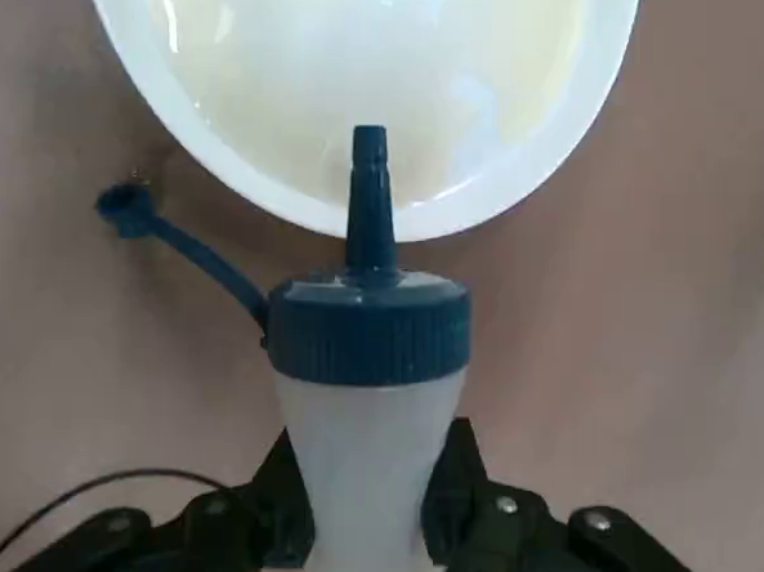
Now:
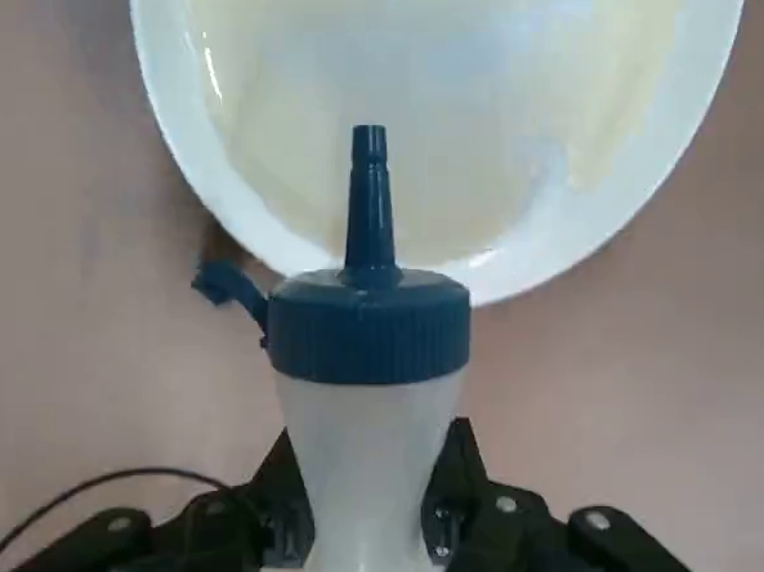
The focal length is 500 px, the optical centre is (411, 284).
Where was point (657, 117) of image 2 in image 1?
[583, 60]
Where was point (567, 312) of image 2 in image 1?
[508, 290]
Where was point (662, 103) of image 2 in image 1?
[586, 46]
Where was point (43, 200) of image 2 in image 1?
out of view
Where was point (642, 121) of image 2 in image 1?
[569, 65]
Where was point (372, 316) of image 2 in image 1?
on the gripper
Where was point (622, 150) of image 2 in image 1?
[554, 92]
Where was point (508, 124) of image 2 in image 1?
[446, 58]
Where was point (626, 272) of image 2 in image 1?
[563, 248]
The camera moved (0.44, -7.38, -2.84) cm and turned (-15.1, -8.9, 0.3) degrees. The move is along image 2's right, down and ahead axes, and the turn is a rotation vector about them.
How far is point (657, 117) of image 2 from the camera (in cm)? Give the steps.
In image 1: (583, 60)
Lens distortion: small
With the camera's turn undone = (583, 60) rotated by (15.1, 8.9, -0.3) degrees = (717, -154)
Parallax in y = -154 - 117 = -271 px
Pixels from centre = -154 - 284 = -438 px
Depth = (focal length * move down - pixels from centre * move ahead) / parallax = (500 * (-7.38) - (-438) * (-2.84)) / (-271) = (-3690 - 1243.92) / (-271) = -4933.92 / (-271) = 18.2 cm
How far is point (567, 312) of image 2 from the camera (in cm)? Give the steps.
In image 1: (508, 290)
Lens distortion: small
With the camera's turn undone = (508, 290) rotated by (15.1, 8.9, -0.3) degrees = (597, 152)
Parallax in y = 152 - 312 = -160 px
Pixels from centre = 152 - 284 = -132 px
Depth = (focal length * move down - pixels from centre * move ahead) / parallax = (500 * (-7.38) - (-132) * (-2.84)) / (-160) = (-3690 - 374.88) / (-160) = -4064.88 / (-160) = 25.4 cm
